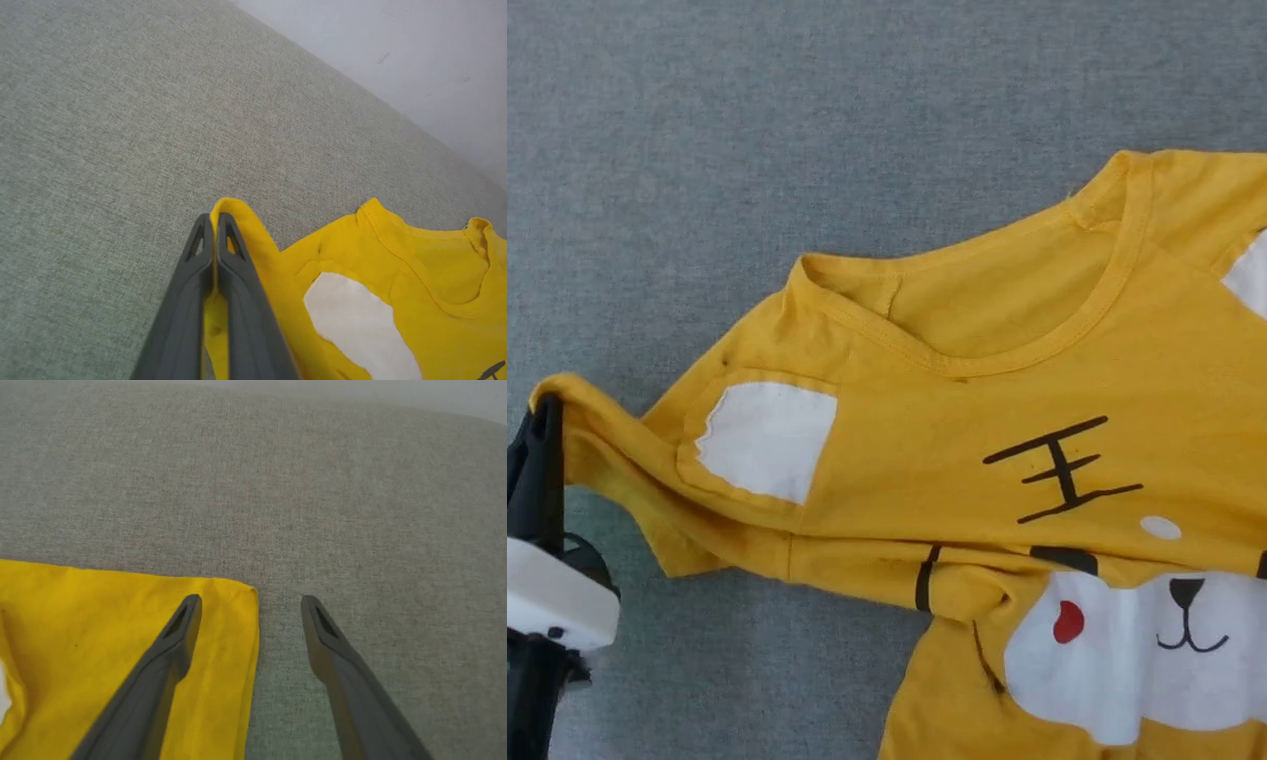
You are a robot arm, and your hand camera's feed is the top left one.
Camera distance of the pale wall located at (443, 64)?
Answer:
approximately 41.6 centimeters
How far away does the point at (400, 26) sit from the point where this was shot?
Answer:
approximately 38.5 centimeters
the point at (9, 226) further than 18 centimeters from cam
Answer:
no
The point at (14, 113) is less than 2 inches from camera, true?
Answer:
no
